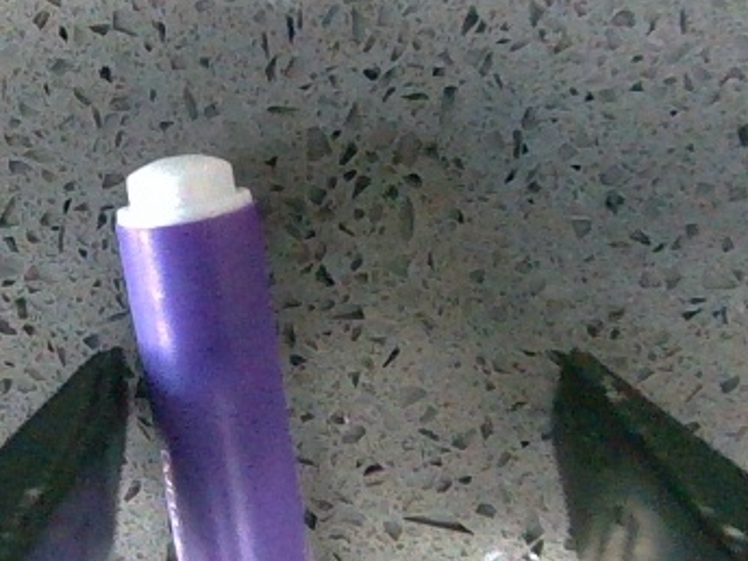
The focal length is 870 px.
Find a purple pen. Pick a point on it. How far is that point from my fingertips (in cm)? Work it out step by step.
Where the fingertips would meet: at (326, 386), depth ≈ 10.2 cm
Purple pen: at (190, 225), depth ≈ 8.9 cm
Forward = object depth − fingertip depth = 8.9 − 10.2 = -1.3 cm
Right of the fingertips ≈ -1.5 cm
Down from the fingertips ≈ -1.9 cm
Distance = √(forward² + right² + down²) = √((-1.3)² + (-1.5)² + (-1.9)²) = 2.7 cm
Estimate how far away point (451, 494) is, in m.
0.104
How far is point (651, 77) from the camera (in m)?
0.098
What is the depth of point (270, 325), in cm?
9.6
